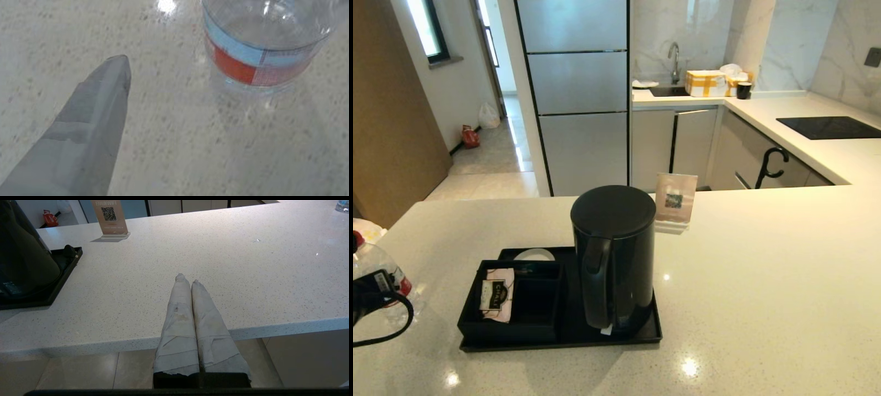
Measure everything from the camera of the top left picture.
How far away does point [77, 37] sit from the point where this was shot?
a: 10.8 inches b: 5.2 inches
a

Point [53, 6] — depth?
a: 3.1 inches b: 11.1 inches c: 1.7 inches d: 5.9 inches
b

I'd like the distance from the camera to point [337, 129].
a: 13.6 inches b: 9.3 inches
b

